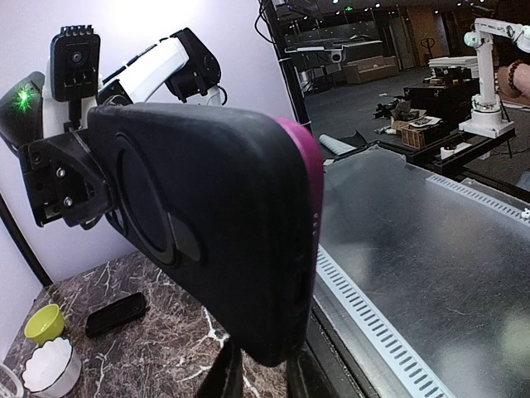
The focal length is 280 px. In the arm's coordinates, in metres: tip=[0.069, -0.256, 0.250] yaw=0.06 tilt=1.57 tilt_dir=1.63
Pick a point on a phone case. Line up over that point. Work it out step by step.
Phone case: at (216, 215)
Going straight down, the gripper lands at: (265, 350)
Offset right in the picture ≈ 0.005 m, after correcting for the viewing angle (in raw pixels, the point is left of the landing spot)
Offset up in the picture ≈ -0.001 m
Picture right, in the arm's axes = (cos(yaw), sin(yaw)) = (cos(0.06), sin(0.06)) = (0.998, 0.060)
Picture up, in the arm's axes = (-sin(yaw), cos(yaw)) = (-0.060, 0.998)
Move = offset right × picture right + offset up × picture up = 0.005 × (0.998, 0.060) + (-0.001) × (-0.060, 0.998) = (0.005, -0.001) m
New position = tip + move = (0.069, -0.256) + (0.005, -0.001) = (0.074, -0.257) m
Distance to move = √(0.005² + (-0.001)²) = 0.005 m
Lined up before moving (within 0.02 m)? 0.005 < 0.02, so yes
